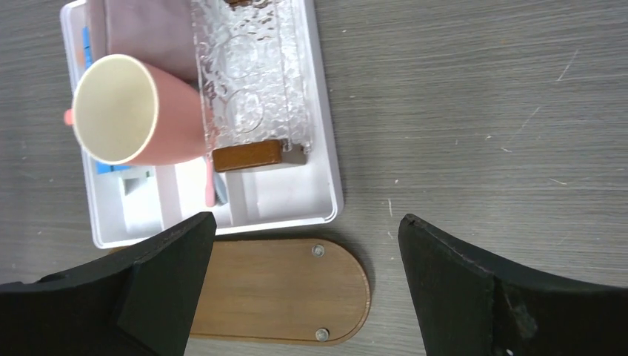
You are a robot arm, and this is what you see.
Tool tip moves 0.051 metres along its heading. Still short of the pink mug at (x=134, y=118) afterwards?
Yes
The pink mug at (x=134, y=118) on the left side of the tool?
Yes
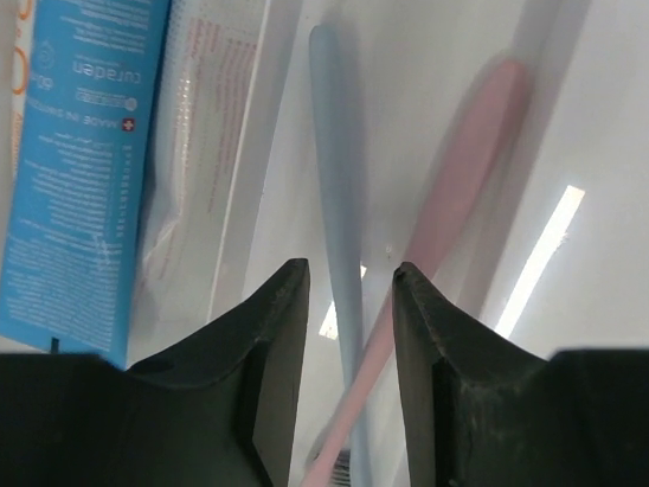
Tool tip moves 0.02 metres along its heading. Still short of the pink toothbrush at (x=494, y=114) afterwards?
Yes
The pink toothbrush at (x=494, y=114) on the left side of the tool?
No
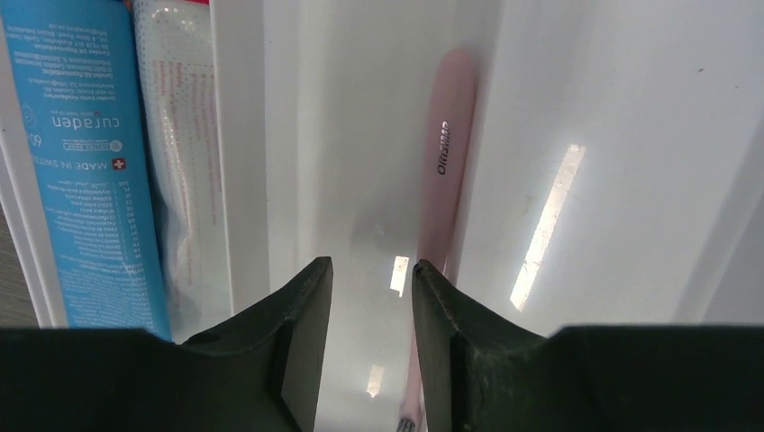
Tool tip moves 0.08 metres along its heading. Still short of the pink toothbrush at (x=452, y=99) afterwards?
No
The blue toothpaste tube at (x=68, y=36) on the left side of the tool?
Yes
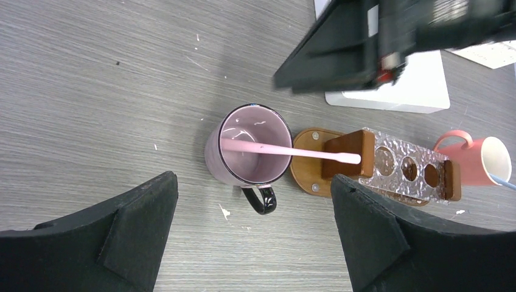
Tool tip moves 0.09 metres along its heading. Still short of the pink toothbrush at (x=230, y=145) afterwards?
Yes
The pink toothbrush at (x=230, y=145) on the left side of the tool?
Yes
